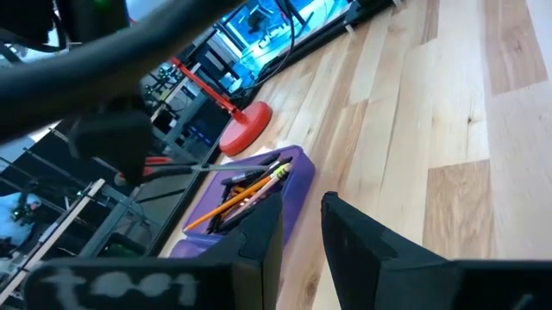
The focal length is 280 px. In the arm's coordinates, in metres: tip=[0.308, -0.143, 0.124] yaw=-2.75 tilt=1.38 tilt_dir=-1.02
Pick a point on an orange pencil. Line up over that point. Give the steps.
Orange pencil: at (261, 183)
Where the gripper would land: below the image
Gap right in the image ≈ -0.130 m
Gap up in the image ≈ 0.216 m
Image right, in the arm's axes = (cos(yaw), sin(yaw)) = (cos(-2.75), sin(-2.75)) = (-0.924, -0.382)
Image up, in the arm's axes = (-sin(yaw), cos(yaw)) = (0.382, -0.924)
Move = gap right × image right + gap up × image up = -0.130 × (-0.924, -0.382) + 0.216 × (0.382, -0.924) = (0.203, -0.150) m
Target = tip + move = (0.308, -0.143) + (0.203, -0.150) = (0.511, -0.293) m
Distance to move = √(0.203² + (-0.150)²) = 0.252 m
Already lined up (within 0.02 m)? 0.252 ≥ 0.02, so no
